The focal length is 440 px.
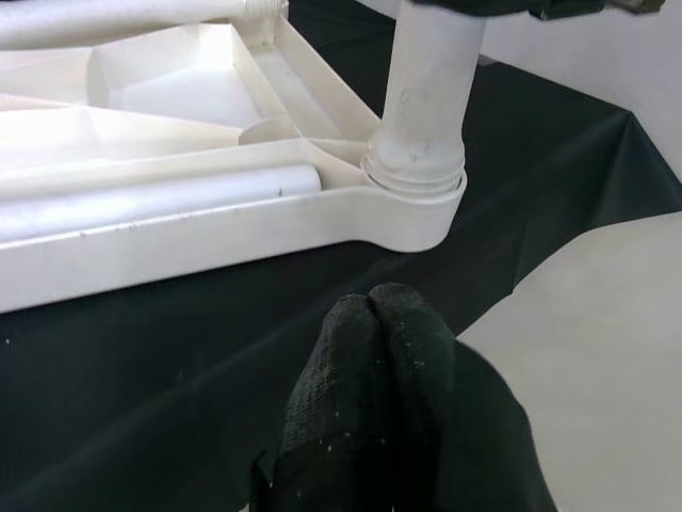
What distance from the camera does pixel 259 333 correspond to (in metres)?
0.225

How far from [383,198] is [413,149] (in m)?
0.032

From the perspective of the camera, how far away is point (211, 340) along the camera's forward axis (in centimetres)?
21.9

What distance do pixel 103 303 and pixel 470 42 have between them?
0.721 feet

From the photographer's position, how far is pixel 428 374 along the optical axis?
63mm

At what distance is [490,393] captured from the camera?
62mm

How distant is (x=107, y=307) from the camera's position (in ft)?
0.737

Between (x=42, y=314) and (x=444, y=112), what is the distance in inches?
8.89

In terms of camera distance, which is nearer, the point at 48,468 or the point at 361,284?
the point at 48,468

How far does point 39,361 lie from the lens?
20.4 cm

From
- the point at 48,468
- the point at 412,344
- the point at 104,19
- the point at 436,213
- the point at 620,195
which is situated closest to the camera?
the point at 412,344

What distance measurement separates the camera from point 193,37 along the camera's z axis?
37.4cm

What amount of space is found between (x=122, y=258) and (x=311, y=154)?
0.394ft

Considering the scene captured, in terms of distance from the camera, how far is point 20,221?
0.204 meters

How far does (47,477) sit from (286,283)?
0.442 feet

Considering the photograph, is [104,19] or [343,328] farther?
[104,19]

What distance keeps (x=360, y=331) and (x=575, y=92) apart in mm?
495

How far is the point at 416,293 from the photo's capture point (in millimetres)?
88

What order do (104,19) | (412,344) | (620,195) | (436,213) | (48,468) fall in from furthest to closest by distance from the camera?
(620,195)
(104,19)
(436,213)
(48,468)
(412,344)

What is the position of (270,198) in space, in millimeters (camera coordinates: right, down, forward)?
(-41, -31, 239)

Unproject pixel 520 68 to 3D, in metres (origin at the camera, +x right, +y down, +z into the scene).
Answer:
(0.198, -0.213, 0.492)

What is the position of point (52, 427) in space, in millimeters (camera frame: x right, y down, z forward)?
(-127, 74, 188)

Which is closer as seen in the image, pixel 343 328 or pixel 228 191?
pixel 343 328
